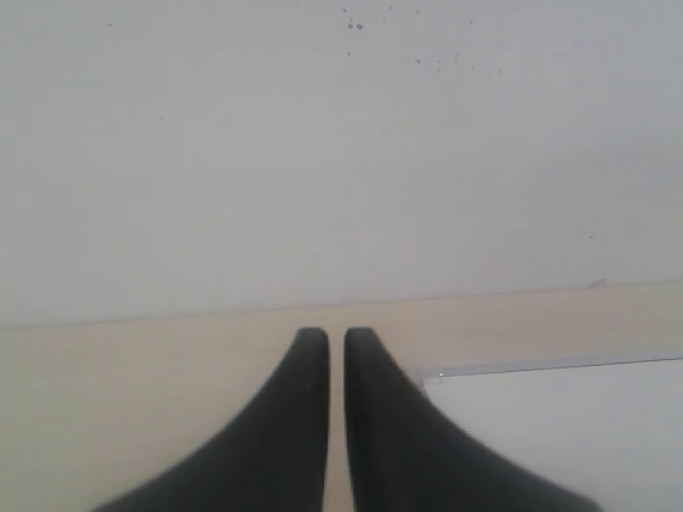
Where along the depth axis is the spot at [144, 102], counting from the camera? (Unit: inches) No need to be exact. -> 24 inches.
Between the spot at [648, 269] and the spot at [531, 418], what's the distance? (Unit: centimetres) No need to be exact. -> 36 centimetres.
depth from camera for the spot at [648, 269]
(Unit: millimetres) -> 733 millimetres.
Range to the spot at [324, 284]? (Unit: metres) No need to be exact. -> 0.71 metres.
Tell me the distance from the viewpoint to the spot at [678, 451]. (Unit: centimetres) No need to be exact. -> 44 centimetres.
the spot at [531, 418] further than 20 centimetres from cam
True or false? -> True.
